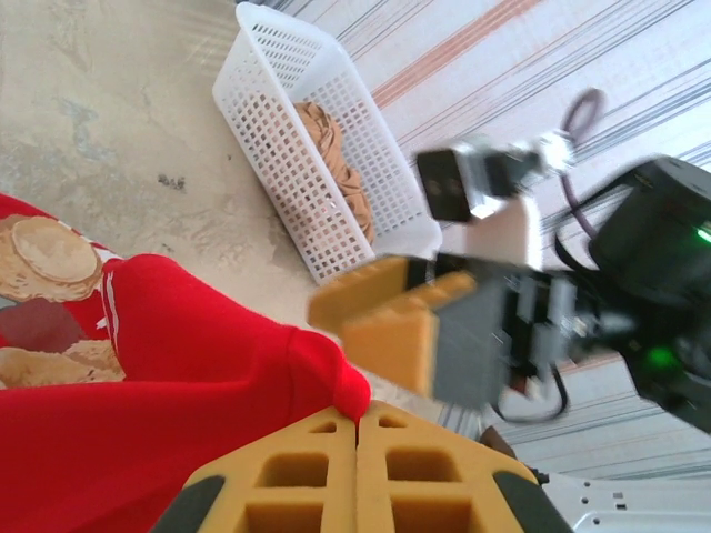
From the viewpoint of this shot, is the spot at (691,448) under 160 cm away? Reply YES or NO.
YES.

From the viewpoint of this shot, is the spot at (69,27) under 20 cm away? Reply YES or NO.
NO.

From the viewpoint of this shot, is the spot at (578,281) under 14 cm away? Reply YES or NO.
NO.

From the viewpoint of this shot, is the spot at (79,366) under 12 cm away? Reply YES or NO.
NO.

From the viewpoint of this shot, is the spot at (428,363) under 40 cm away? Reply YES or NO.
YES.

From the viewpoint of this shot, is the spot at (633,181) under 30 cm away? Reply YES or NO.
YES.

